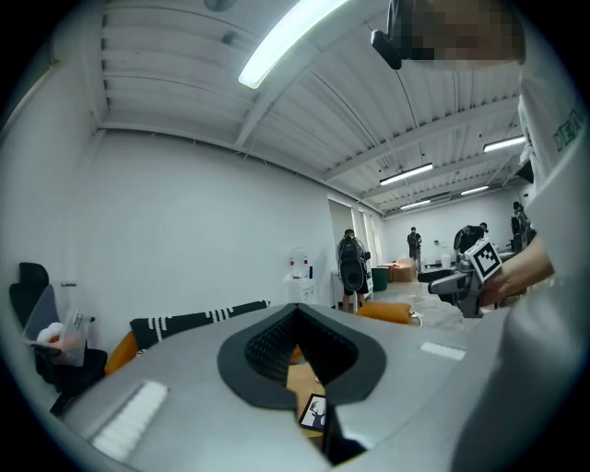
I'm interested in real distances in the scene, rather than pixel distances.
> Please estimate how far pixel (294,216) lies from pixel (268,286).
119 cm.
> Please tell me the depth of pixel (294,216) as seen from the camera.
232 cm.
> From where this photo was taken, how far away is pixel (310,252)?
241 cm.
